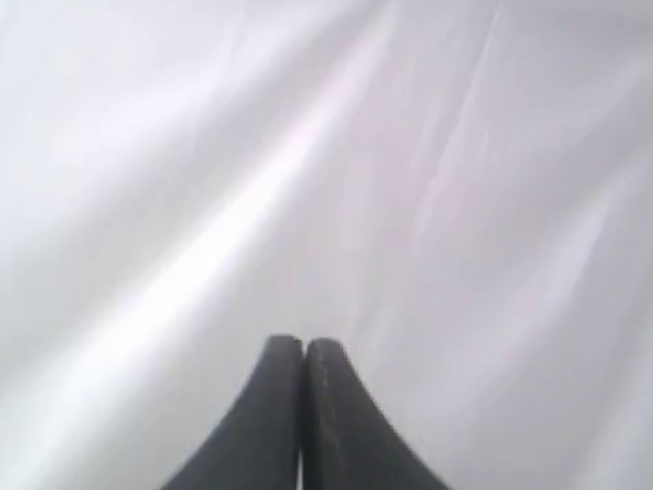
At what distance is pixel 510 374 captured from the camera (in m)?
0.583

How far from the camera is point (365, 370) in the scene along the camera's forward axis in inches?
23.15

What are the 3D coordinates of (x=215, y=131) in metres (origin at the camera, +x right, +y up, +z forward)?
(-0.103, 0.105, 0.618)

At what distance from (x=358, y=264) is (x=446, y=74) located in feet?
0.600

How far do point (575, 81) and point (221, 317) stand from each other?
1.211 ft

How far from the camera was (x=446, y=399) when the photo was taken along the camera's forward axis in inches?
23.02

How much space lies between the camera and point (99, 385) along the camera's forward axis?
0.626m

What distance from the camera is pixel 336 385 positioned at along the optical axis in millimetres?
103

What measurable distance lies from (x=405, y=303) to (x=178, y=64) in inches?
11.90

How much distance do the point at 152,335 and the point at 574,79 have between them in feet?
1.426

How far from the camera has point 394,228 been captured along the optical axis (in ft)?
1.933

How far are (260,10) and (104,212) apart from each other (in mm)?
237

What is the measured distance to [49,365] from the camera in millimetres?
641

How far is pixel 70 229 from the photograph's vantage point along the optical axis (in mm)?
637

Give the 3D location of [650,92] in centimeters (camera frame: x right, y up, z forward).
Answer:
(27.5, 13.0, 57.6)

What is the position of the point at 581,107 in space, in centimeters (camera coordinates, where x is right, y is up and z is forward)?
(21.8, 11.8, 57.9)

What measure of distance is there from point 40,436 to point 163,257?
20.3cm

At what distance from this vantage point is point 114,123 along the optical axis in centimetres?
62.9
